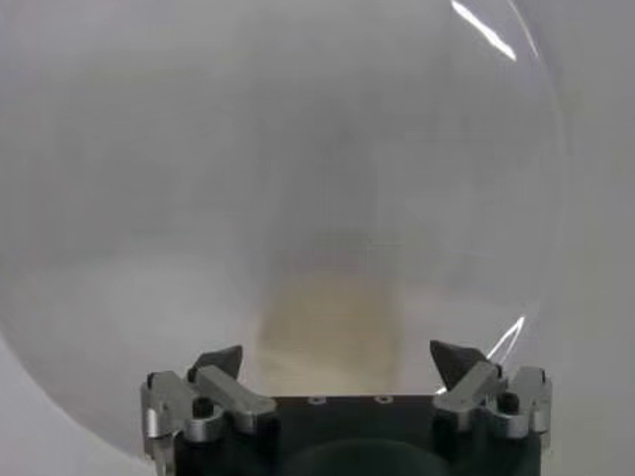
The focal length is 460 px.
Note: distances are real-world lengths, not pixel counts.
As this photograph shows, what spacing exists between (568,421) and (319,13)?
30.6cm

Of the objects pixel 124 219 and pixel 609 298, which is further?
pixel 609 298

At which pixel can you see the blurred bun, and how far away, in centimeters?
(336, 319), 26.6 centimeters

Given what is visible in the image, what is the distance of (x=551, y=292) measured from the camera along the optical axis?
0.293 meters

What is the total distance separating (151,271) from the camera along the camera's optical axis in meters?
0.242

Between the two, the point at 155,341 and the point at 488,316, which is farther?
the point at 488,316

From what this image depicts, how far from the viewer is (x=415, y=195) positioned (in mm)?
268

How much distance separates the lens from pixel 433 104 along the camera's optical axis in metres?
0.263

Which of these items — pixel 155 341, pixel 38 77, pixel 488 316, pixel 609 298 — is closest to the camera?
pixel 38 77

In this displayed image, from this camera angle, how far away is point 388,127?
0.859 ft

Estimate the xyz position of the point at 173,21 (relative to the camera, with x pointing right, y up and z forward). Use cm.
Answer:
(-7.2, 10.7, 23.1)

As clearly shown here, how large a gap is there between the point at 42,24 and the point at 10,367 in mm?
169

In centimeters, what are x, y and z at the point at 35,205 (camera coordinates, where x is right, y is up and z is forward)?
(-13.5, 1.5, 22.1)

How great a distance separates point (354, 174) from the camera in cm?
26.2

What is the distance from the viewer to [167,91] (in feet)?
0.769

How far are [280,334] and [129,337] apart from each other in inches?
3.15

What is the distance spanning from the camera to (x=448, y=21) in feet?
0.833

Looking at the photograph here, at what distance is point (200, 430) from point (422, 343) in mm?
169
